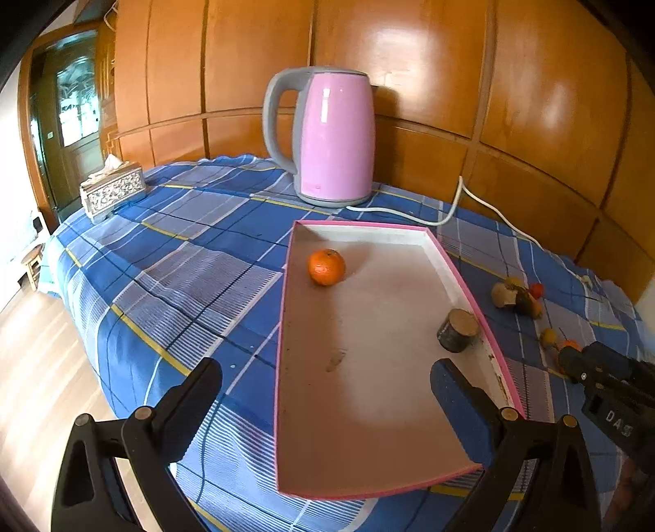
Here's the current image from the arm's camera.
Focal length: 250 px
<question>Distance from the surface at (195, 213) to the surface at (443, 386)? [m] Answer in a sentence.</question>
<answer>distance from the surface at (443, 386) to the surface at (195, 213) is roughly 0.462 m</answer>
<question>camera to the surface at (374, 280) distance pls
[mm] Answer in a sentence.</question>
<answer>The surface at (374, 280) appears at a camera distance of 283 mm.</answer>
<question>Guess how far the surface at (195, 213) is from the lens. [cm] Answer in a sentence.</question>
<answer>The distance between the lens and the surface at (195, 213) is 40.6 cm.</answer>
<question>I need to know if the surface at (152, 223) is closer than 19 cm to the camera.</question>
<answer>No</answer>
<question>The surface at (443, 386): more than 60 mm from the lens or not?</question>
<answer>Yes</answer>
